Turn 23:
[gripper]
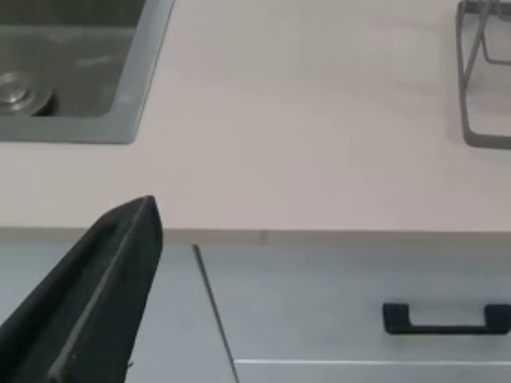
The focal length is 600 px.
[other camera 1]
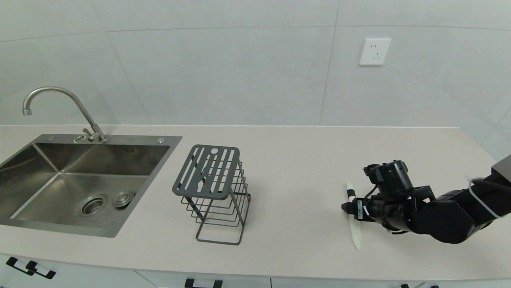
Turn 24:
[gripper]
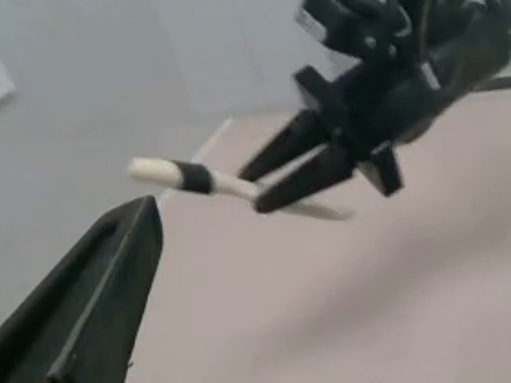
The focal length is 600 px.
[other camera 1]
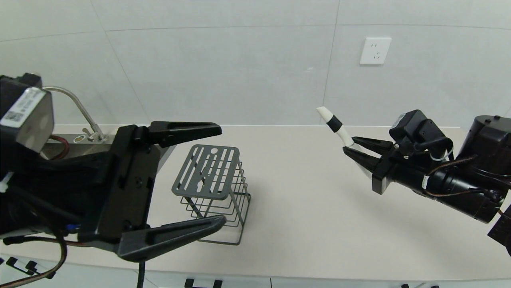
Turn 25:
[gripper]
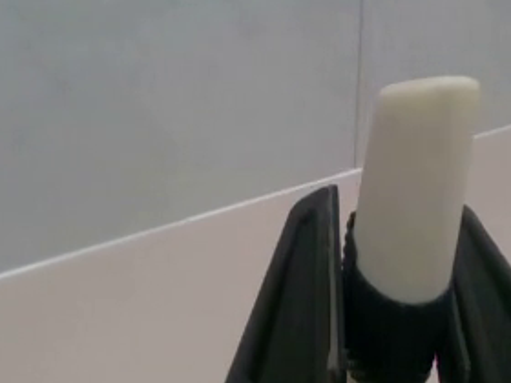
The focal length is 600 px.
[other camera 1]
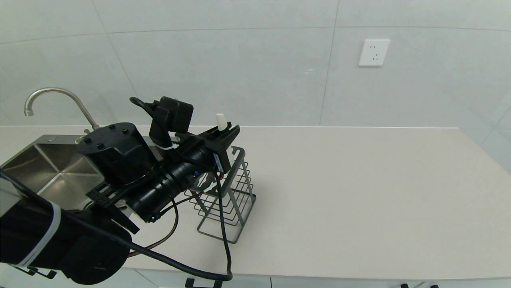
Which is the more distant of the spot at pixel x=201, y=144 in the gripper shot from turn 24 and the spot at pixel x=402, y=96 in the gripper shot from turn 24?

spot at pixel x=201, y=144 in the gripper shot from turn 24

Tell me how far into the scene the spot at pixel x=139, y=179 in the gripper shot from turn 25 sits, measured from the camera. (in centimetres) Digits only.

60.0

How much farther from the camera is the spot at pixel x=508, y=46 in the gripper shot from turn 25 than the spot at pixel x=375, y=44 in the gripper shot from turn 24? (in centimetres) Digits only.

29.5

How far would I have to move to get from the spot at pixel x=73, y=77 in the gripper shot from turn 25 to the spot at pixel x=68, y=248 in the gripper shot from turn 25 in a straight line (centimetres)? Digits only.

17.0

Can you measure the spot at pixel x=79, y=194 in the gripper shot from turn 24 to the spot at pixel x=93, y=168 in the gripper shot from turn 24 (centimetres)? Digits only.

4.9

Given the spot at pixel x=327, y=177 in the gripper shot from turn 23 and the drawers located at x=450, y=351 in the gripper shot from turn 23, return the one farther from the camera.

drawers located at x=450, y=351 in the gripper shot from turn 23

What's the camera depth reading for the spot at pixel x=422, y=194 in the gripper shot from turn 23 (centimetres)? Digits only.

36.6

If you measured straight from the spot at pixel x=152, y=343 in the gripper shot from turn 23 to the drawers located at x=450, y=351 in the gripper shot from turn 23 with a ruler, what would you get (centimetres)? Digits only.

27.0

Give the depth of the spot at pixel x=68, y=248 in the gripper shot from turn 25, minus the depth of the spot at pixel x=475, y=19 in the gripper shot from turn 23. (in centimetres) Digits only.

11.8

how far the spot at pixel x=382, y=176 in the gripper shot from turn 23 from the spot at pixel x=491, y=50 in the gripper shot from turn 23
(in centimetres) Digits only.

16.6

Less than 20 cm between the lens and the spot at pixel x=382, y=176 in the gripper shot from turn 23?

no

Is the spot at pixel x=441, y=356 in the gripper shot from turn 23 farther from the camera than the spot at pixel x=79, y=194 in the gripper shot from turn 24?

no

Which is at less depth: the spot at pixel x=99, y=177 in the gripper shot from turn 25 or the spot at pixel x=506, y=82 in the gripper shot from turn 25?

spot at pixel x=99, y=177 in the gripper shot from turn 25

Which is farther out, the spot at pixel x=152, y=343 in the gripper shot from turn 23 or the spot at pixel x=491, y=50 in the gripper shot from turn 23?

spot at pixel x=152, y=343 in the gripper shot from turn 23

